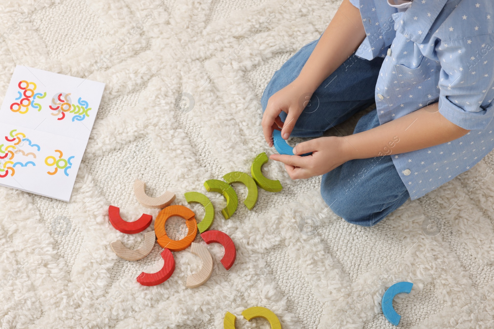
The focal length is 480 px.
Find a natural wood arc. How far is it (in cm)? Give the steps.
Location: (204, 268)
Endpoints: (196, 287), (203, 245)
Span in pixels = sqrt((203 - 196)**2 + (287 - 245)**2) = 43 px
Real span ~ 6.9 cm
Distance = focal length * real span / span in pixels = 480 * 6.9 / 43 = 77.0 cm
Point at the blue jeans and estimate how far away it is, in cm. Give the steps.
Location: (330, 109)
Endpoints: (310, 43), (378, 222)
Span in pixels = sqrt((378 - 310)**2 + (222 - 43)**2) = 191 px
Real span ~ 32.5 cm
Distance = focal length * real span / span in pixels = 480 * 32.5 / 191 = 81.7 cm
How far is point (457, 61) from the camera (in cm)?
61.1
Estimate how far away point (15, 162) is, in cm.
84.9
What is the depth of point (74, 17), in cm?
94.5
